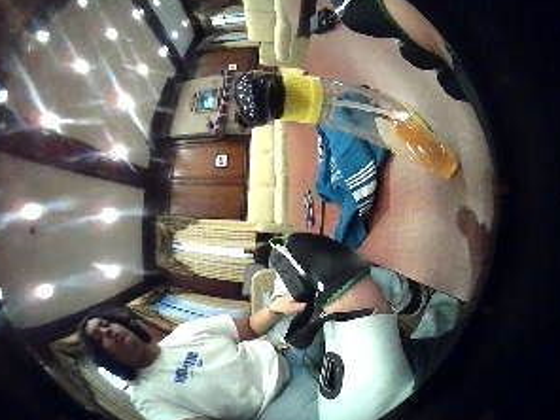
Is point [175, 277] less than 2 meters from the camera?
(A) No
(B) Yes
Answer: A
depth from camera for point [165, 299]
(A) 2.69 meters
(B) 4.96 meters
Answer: A
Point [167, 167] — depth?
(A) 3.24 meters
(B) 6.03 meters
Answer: A
